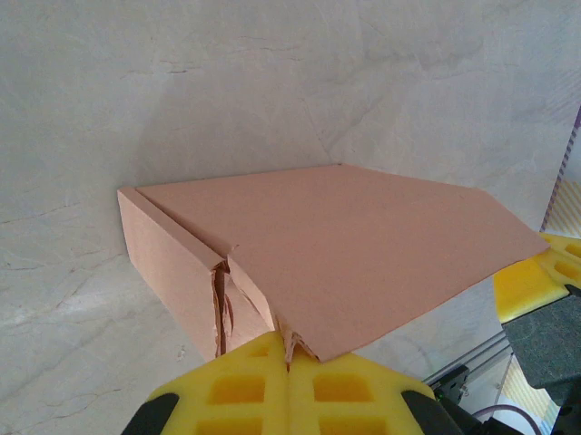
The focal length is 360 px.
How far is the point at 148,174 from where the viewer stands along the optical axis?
0.18 m

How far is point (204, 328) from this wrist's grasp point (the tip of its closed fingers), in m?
0.05

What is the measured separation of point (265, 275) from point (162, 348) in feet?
0.50

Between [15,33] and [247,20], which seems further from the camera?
[247,20]

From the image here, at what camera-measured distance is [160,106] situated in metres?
0.17

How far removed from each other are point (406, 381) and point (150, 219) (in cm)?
11.2

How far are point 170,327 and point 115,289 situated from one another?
0.04m

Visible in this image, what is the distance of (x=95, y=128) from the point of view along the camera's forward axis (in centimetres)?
16.1

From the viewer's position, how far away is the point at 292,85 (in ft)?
0.71

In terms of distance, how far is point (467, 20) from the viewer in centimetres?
29.8

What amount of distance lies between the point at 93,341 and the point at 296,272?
0.15 metres

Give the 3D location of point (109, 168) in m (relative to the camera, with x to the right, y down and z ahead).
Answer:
(-0.084, -0.024, 0.169)

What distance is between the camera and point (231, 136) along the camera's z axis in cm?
20.2

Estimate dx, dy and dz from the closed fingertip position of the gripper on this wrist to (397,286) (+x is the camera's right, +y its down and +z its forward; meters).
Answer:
(0.031, -0.015, 0.010)

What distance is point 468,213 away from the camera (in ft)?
0.51

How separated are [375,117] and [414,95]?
0.156 feet

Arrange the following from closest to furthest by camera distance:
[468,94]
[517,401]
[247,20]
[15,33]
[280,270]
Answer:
[280,270], [15,33], [247,20], [468,94], [517,401]

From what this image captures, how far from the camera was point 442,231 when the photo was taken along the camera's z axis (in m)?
0.14

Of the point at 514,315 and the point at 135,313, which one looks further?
the point at 135,313

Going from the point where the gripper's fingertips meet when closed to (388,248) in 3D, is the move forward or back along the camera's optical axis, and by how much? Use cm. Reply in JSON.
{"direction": "forward", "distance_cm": 2.6}

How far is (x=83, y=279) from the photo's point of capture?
6.95 inches

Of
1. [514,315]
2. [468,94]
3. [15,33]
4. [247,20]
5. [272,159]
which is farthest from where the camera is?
[468,94]

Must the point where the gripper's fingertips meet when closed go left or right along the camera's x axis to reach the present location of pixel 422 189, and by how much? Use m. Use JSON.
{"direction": "right", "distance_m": 0.066}

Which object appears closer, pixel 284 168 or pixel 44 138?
pixel 44 138

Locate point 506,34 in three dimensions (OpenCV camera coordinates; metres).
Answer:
(0.213, -0.178, 0.341)

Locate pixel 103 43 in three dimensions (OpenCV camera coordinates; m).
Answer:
(-0.079, -0.076, 0.153)
